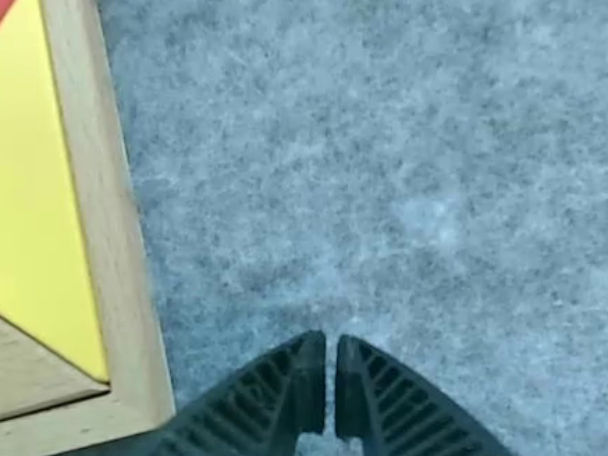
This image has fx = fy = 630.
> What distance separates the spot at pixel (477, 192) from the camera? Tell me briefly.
The camera is separated from the spot at pixel (477, 192) by 13.7 centimetres.
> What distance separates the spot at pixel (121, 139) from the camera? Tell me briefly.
The camera is separated from the spot at pixel (121, 139) by 15.6 centimetres.
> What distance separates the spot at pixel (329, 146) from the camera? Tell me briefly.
The camera is separated from the spot at pixel (329, 146) by 14.6 centimetres.
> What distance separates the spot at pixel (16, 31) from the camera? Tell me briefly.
The camera is separated from the spot at pixel (16, 31) by 15.4 centimetres.
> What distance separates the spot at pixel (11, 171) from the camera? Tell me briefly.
The camera is separated from the spot at pixel (11, 171) by 14.9 centimetres.
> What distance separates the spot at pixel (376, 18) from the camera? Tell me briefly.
The camera is separated from the spot at pixel (376, 18) by 14.8 centimetres.
